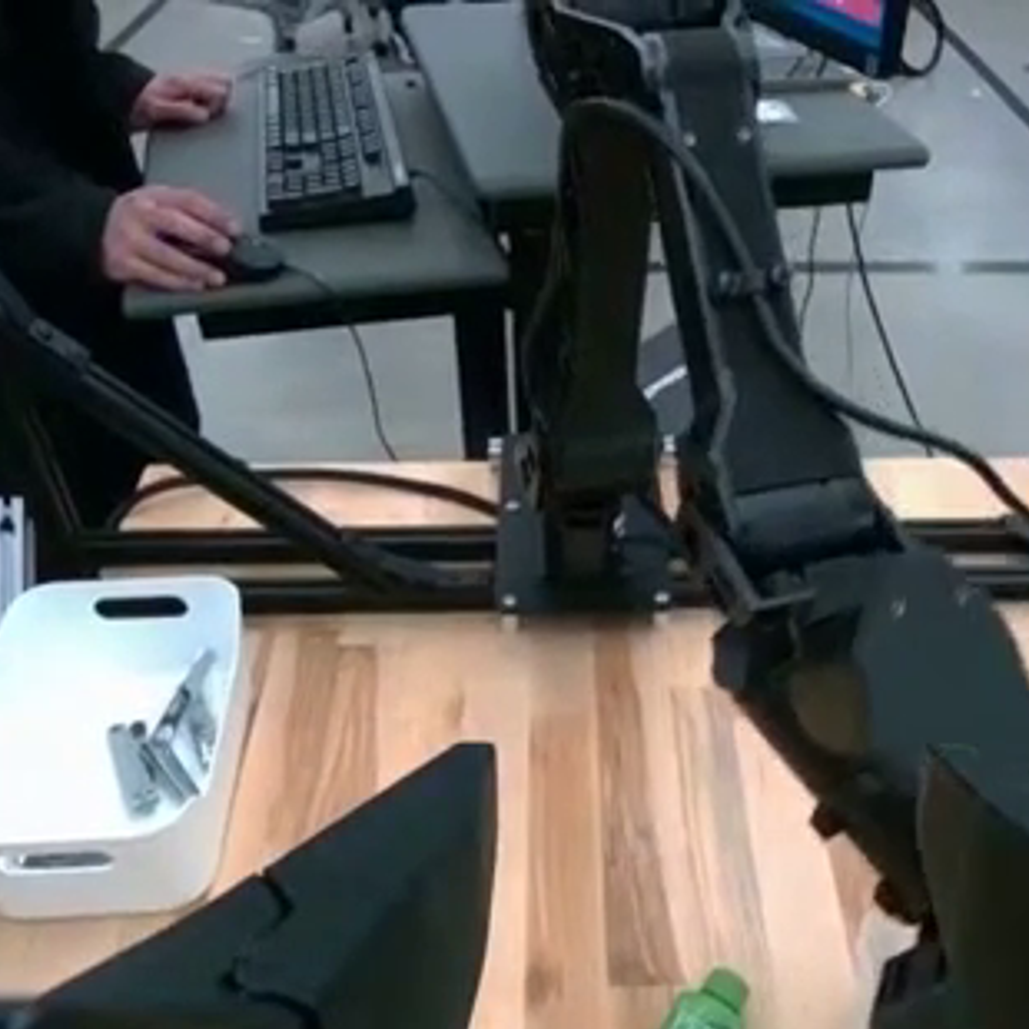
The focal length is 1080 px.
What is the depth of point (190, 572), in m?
0.789
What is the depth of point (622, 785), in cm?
66.7
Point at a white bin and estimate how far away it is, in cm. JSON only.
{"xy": [124, 665], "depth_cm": 69.1}
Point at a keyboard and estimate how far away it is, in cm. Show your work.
Position in the image: (330, 164)
Endpoints: (259, 146), (392, 136)
Span in pixels = sqrt((392 - 259)**2 + (146 - 136)**2) = 133 px
True span ~ 14.5 cm
Distance = focal length * true span / span in pixels = 1080 * 14.5 / 133 = 117.7 cm
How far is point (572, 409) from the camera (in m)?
0.644
